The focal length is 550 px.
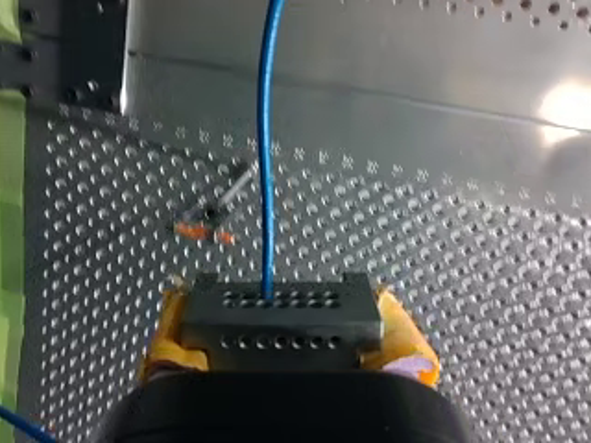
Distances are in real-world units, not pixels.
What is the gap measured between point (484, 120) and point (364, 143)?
0.298 feet

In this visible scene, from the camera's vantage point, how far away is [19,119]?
0.467m

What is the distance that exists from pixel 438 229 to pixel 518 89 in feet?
0.397

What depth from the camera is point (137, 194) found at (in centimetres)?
47.8

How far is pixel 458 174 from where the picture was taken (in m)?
0.448

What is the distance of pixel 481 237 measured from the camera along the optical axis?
0.461 meters

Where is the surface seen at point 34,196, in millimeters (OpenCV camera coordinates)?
(-232, -22, 487)

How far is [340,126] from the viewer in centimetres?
44.5

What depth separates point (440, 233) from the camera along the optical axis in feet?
1.520

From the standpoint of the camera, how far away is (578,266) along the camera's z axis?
461 millimetres

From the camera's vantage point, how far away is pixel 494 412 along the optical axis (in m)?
0.509

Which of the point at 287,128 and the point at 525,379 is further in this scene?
the point at 525,379

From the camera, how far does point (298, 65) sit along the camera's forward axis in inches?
17.10

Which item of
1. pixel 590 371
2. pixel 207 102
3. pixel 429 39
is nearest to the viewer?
pixel 429 39

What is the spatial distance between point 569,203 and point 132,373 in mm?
416

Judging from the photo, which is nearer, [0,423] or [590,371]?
[590,371]

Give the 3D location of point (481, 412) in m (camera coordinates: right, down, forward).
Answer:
(0.169, 0.174, 0.511)

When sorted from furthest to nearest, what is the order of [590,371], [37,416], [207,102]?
1. [37,416]
2. [590,371]
3. [207,102]

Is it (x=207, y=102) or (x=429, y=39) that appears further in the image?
(x=207, y=102)

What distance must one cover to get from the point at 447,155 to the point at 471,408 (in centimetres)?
23.5

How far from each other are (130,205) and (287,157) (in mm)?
145

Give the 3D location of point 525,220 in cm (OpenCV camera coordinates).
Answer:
(18.3, -0.1, 45.4)

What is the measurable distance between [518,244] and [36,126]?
0.413 m
